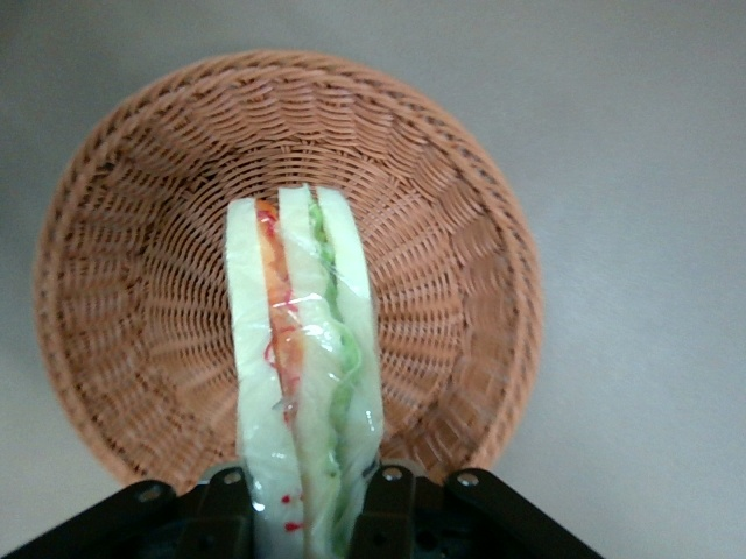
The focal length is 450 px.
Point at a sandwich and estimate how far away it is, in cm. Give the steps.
Pixel: (305, 348)
Edges: (238, 377), (379, 368)
Size in the image = √((379 − 238)² + (377 − 368)²) = 141 px
Actual size ≈ 3.8 cm
Distance from the camera = focal length × actual size ÷ size in the image = 450 × 3.8 ÷ 141 = 12.1 cm
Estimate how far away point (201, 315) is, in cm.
29.7
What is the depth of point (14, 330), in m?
0.329
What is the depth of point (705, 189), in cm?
27.6
